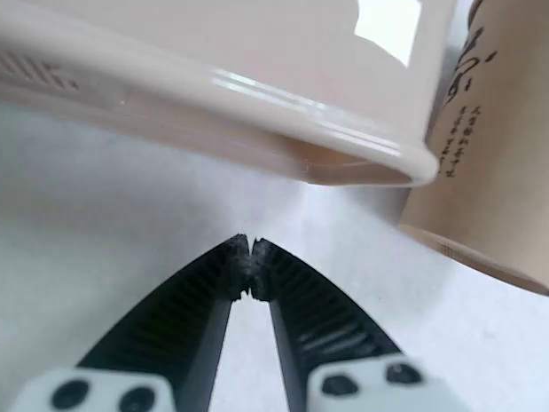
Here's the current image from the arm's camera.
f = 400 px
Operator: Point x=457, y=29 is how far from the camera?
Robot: about 20.5 centimeters
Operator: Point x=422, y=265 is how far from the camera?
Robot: about 20.3 centimeters
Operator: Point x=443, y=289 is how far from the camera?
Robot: about 20.6 centimeters
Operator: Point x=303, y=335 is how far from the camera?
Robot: about 9.6 centimeters
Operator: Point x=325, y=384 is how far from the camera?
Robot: about 8.0 centimeters
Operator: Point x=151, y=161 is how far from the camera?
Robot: about 17.2 centimeters
